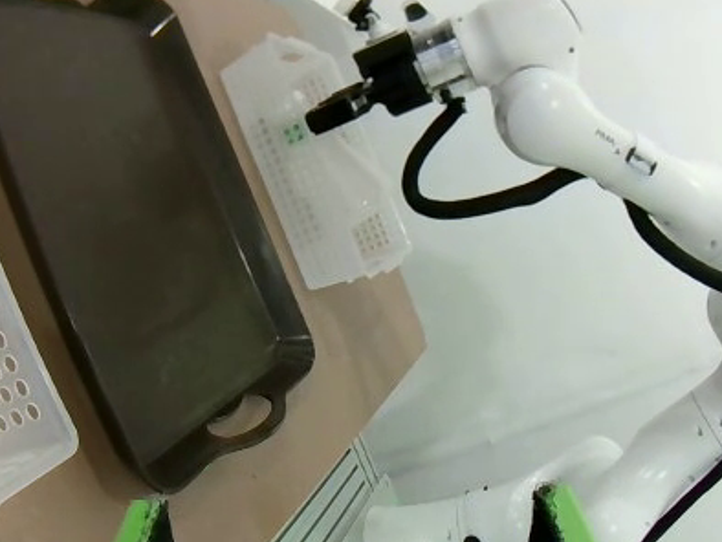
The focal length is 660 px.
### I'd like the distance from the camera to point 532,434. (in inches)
Approximately 71.6 in.

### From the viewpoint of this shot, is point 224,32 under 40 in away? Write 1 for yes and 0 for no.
1

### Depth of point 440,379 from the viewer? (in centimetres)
Approximately 184.9 cm.

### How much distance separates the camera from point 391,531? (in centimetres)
Approximately 92.9 cm.

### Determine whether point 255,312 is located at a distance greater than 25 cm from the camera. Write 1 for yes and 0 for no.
1

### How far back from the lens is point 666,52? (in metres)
Approximately 1.481 m.

